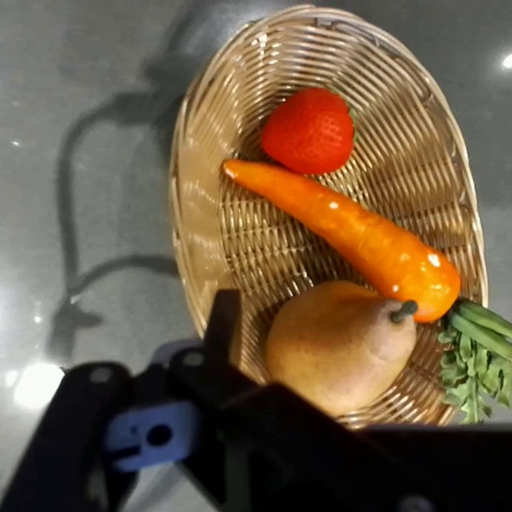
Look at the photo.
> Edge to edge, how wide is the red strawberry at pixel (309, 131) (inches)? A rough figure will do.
Roughly 2 in.
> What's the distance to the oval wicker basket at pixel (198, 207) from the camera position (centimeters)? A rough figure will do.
Roughly 25 cm.
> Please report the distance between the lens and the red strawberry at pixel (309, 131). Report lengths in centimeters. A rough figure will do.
Roughly 26 cm.
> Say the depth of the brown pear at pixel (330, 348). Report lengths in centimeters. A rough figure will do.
Roughly 23 cm.
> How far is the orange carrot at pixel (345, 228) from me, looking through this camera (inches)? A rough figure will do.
Roughly 11 in.
